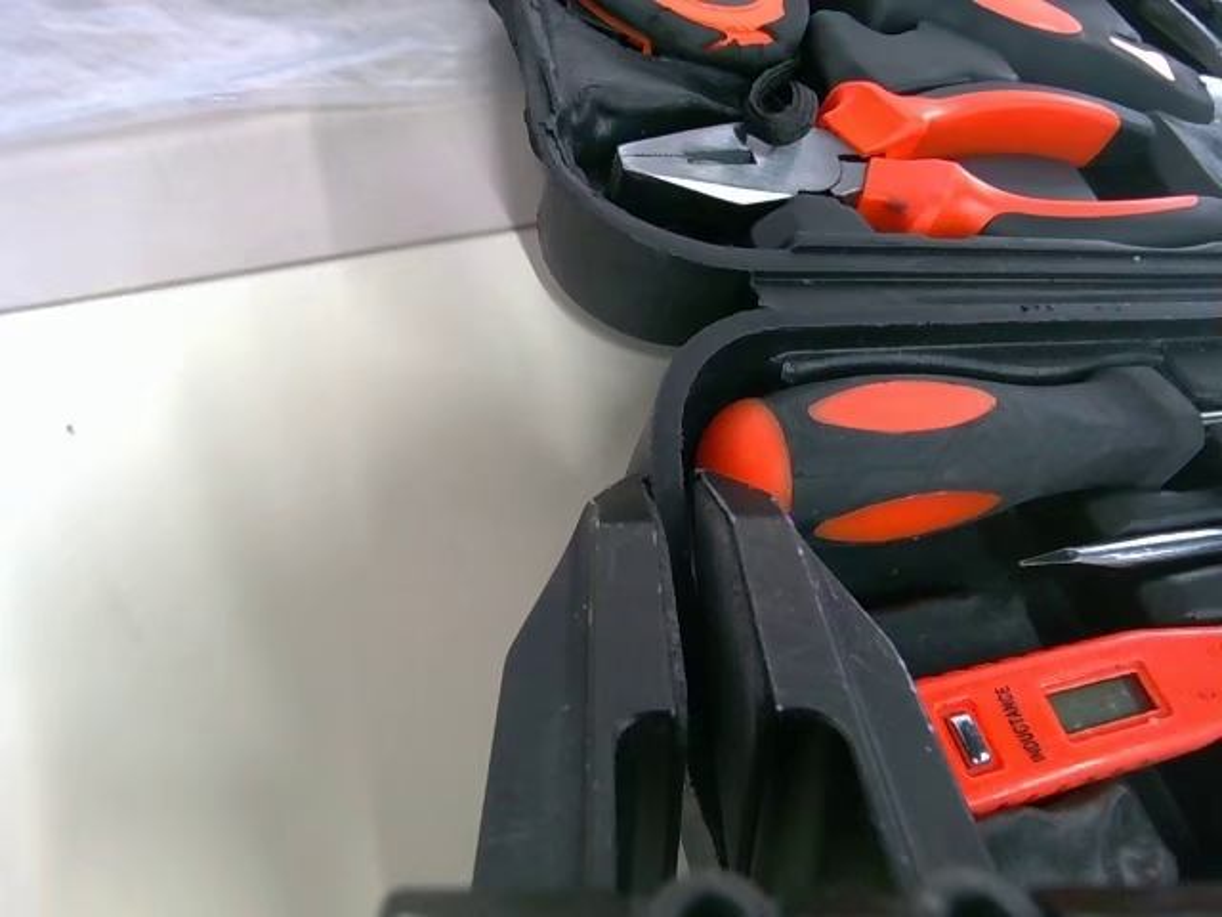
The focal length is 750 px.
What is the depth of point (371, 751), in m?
0.11
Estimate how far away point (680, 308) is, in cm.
13.5
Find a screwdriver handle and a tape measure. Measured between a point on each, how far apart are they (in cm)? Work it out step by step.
Screwdriver handle: pixel (936, 199), depth ≈ 15.0 cm
Tape measure: pixel (1033, 726), depth ≈ 10.6 cm
Gap across the image ≈ 9.2 cm
Depth gap = 15.0 - 10.6 = 4.4 cm
Straight-line distance = sqrt(gap across the image^2 + depth gap^2) = sqrt(9.2^2 + 4.4^2) = 10.2 cm
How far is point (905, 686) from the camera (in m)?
0.06
